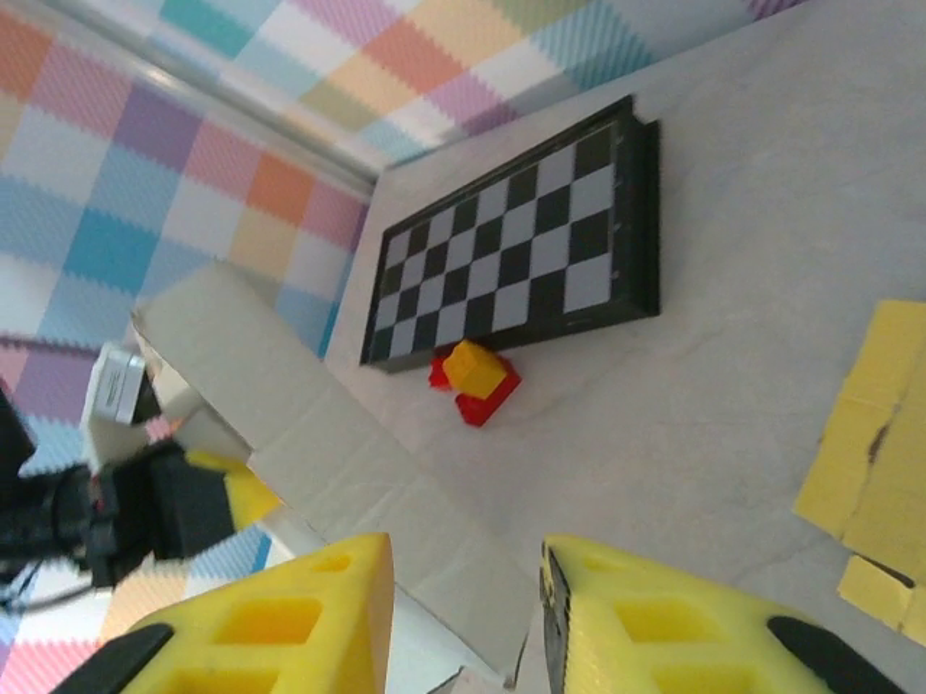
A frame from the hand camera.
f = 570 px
<question>State whether the paper box at pixel (323, 454) appears left or right of the gripper. Answer in a sentence.</question>
<answer>To reach the paper box at pixel (323, 454), the hand has to go left.</answer>
<question>The yellow brick at pixel (473, 369) sideways from the fingers: how far, in cm? Round it. Answer in a sentence.</question>
<answer>The left-right offset of the yellow brick at pixel (473, 369) with respect to the end effector is 1 centimeter right.</answer>
<question>Does the TCP fall short of the paper box at pixel (323, 454) after 11 centimeters along its heading? (yes/no)</question>
<answer>No.</answer>
<question>Moving forward 20 centimeters along where it's aimed, does the hand stay short of the yellow brick at pixel (473, 369)? (yes/no)</question>
<answer>Yes.</answer>
